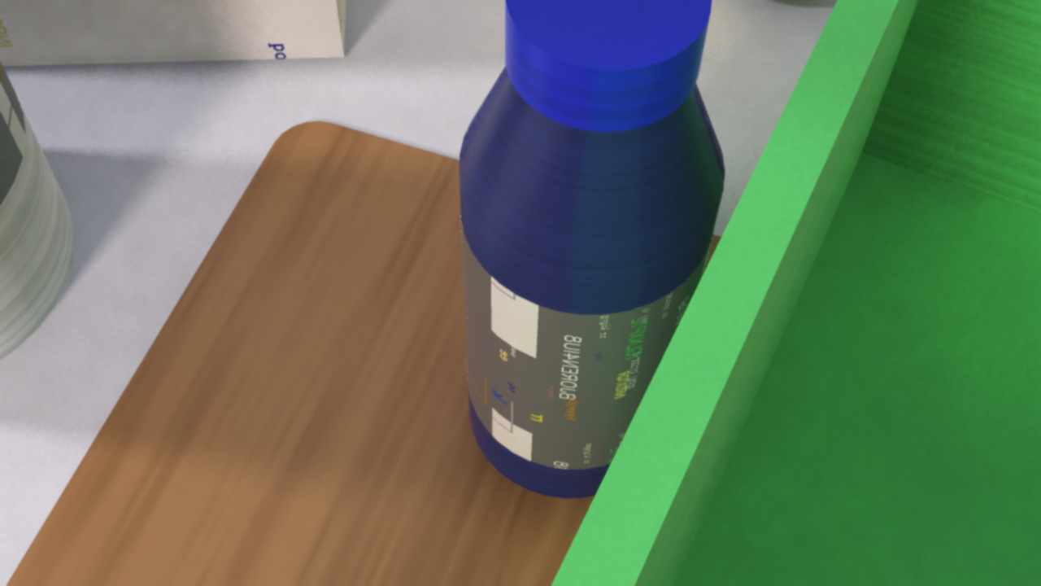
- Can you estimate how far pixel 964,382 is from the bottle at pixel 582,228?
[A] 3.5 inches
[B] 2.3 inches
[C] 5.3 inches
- [C]
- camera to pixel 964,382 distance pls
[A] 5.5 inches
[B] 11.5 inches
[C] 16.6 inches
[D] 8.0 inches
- [B]
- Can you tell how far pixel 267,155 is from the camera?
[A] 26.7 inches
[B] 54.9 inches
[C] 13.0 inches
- [C]
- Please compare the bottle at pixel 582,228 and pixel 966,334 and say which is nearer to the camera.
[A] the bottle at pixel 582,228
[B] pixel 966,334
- [A]
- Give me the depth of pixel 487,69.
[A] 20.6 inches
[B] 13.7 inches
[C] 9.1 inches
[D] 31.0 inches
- [B]
